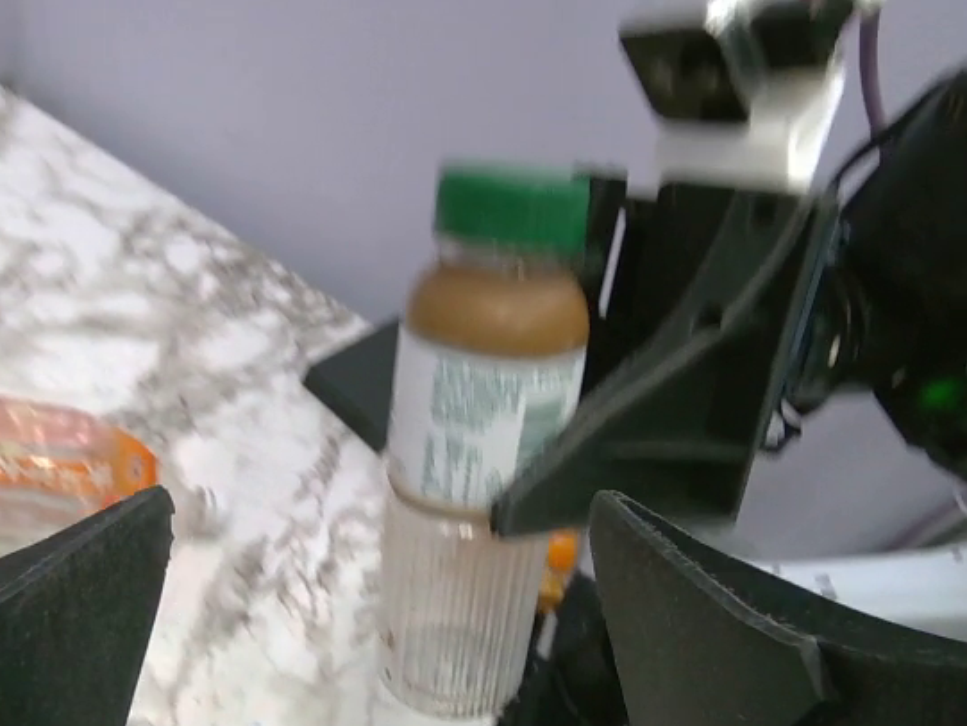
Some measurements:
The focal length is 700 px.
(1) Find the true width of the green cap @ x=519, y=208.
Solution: approximately 2.0cm
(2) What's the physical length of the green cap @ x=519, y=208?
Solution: approximately 3.8cm
